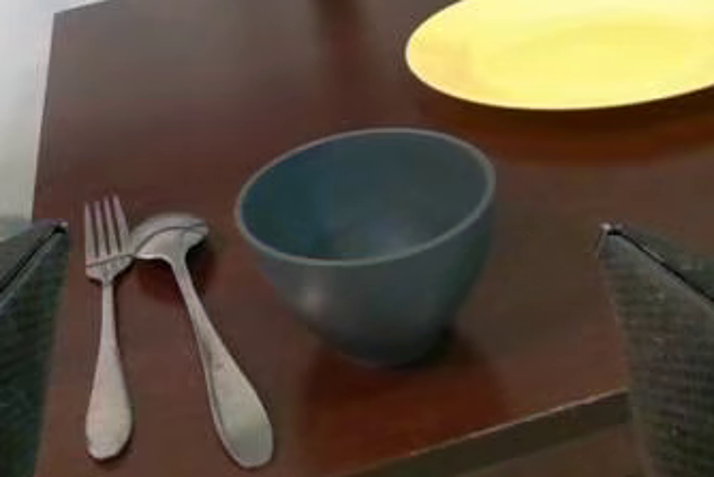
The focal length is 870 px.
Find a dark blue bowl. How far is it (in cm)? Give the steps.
Pixel: (366, 240)
Endpoints: (263, 168), (471, 285)
Apparent size = √((471 − 263)² + (285 − 168)²) = 239 px
Physical size ≈ 9.1 cm
Depth = focal length × physical size ÷ apparent size = 870 × 9.1 ÷ 239 = 33.1 cm
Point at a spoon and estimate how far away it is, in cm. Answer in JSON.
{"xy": [204, 339], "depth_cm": 34.2}
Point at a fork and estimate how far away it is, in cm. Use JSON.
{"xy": [107, 330], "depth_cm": 36.7}
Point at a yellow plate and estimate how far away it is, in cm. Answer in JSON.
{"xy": [595, 37], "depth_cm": 51.3}
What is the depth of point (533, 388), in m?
0.288
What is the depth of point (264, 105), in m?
0.537
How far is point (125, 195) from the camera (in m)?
0.474
